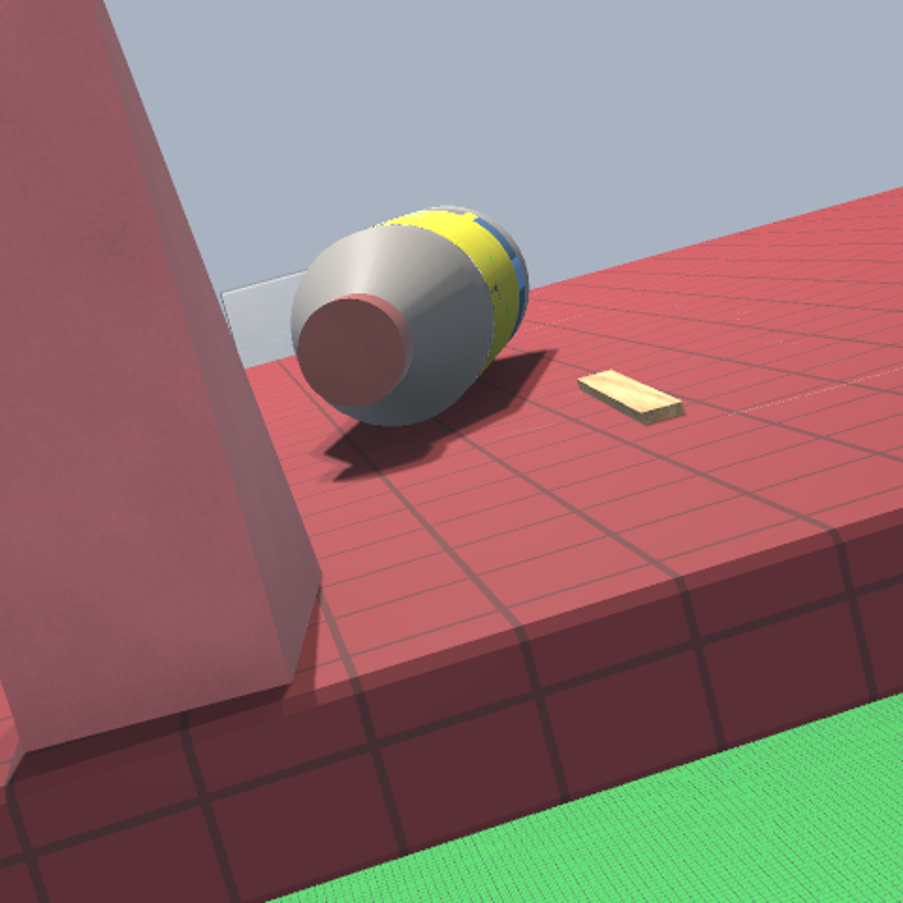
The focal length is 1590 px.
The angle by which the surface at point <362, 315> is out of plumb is 0 deg.
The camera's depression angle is 9 deg.
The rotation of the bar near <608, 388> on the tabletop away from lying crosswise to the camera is 84 deg.
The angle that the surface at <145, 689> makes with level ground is 90 deg.
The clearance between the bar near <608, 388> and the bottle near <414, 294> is 1.2 inches.
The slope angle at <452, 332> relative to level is 80 deg.
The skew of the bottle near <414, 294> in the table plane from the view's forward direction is 12 deg.
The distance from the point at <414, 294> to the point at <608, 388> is 2.5 inches.
